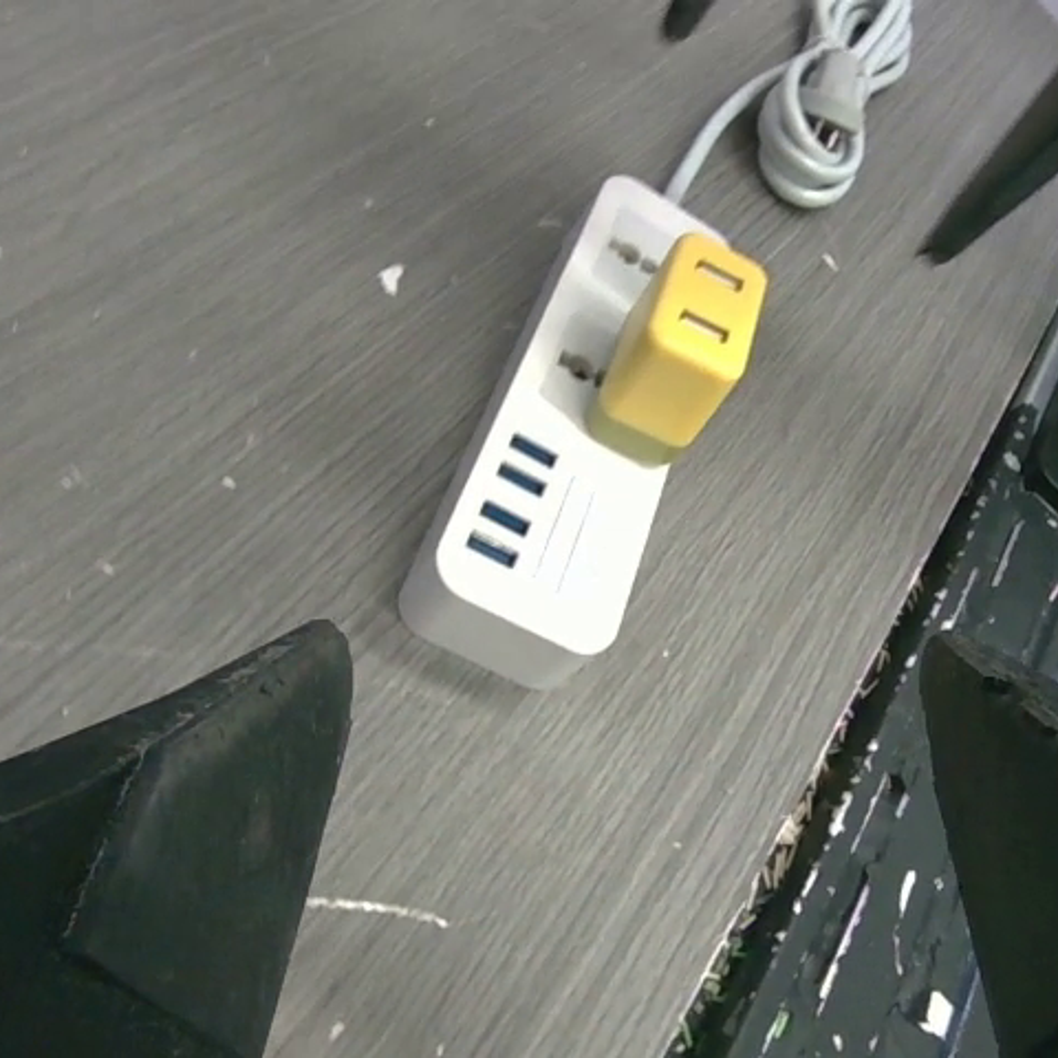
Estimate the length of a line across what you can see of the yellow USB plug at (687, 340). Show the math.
True size ≈ 5.8 cm
Endpoints: (626, 455), (735, 251)
Size in the image = √((735 - 626)² + (455 - 251)²) = 231 px
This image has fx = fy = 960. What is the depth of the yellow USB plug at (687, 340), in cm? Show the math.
Distance from the camera = focal length × true size / size in the image = 960 × 5.8 / 231 = 24.1 cm
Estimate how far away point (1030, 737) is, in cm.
10.5
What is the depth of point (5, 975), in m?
0.069
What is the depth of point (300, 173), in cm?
28.0
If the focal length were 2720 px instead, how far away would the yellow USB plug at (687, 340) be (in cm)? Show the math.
Distance from the camera = focal length × true size / size in the image = 2720 × 5.8 / 231 = 68.3 cm
